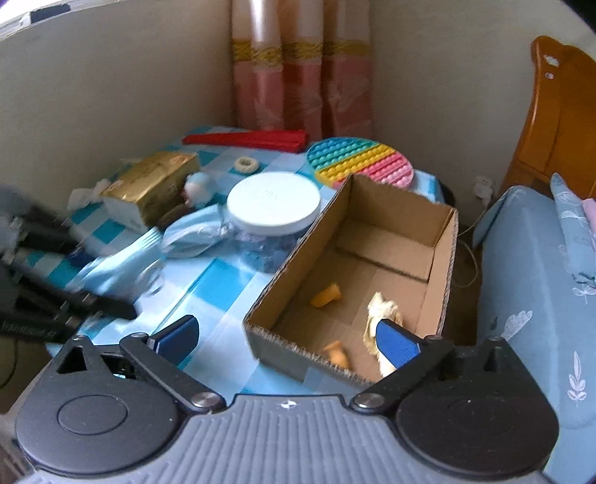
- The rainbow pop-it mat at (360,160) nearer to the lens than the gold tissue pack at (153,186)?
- nope
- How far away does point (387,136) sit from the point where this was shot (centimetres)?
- 107.3 cm
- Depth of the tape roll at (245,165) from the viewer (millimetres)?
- 470 mm
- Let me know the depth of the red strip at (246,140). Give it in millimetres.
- 526 mm
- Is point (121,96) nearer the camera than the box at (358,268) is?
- nope
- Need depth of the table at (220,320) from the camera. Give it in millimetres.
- 264 mm
